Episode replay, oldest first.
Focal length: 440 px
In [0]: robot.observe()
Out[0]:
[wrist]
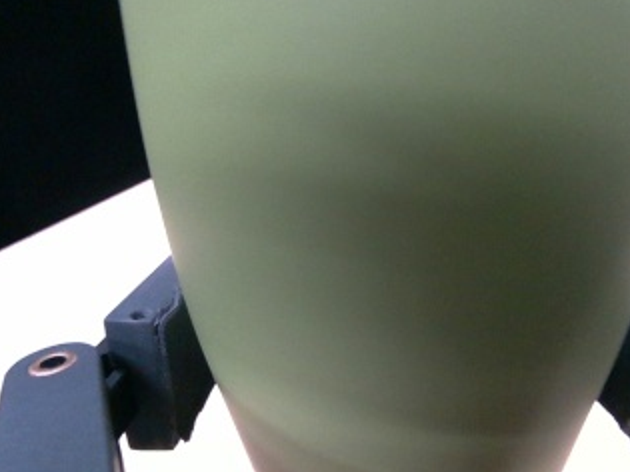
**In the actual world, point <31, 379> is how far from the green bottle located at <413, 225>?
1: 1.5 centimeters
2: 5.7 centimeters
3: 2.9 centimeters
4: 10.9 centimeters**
2

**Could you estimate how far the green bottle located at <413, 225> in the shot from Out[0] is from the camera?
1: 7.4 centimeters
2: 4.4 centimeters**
2

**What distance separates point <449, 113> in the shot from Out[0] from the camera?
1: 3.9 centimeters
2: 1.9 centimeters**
1

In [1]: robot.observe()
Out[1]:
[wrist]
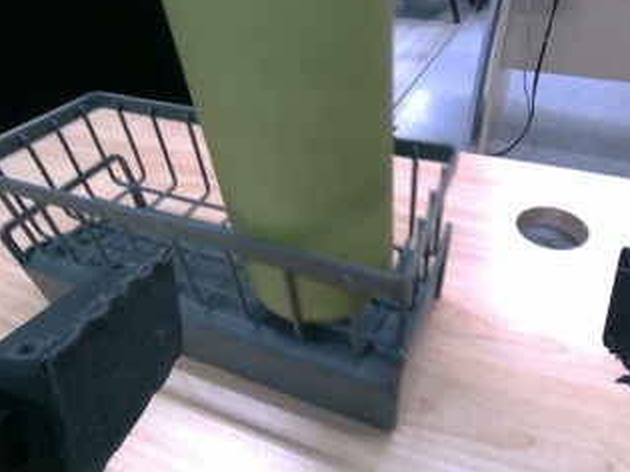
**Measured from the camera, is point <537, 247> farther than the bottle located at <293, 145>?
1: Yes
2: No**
1

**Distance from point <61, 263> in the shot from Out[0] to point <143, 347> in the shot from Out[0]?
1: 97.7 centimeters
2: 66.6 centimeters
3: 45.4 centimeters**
3

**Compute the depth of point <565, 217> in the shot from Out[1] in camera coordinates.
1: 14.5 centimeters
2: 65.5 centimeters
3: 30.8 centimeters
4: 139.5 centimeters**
3

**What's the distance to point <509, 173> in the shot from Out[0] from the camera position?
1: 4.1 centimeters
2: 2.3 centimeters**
1

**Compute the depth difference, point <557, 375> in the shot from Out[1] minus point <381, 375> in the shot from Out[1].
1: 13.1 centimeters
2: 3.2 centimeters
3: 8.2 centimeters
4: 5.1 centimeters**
2

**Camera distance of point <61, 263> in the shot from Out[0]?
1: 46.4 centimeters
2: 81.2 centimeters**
1

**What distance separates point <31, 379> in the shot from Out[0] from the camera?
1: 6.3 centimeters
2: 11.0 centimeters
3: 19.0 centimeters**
1

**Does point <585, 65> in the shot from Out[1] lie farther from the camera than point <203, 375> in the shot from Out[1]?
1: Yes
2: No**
1

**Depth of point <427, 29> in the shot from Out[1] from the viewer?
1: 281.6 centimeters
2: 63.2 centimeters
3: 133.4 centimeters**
1

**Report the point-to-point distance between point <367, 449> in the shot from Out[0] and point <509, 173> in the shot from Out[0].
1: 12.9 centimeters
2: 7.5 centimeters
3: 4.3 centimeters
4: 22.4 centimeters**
3

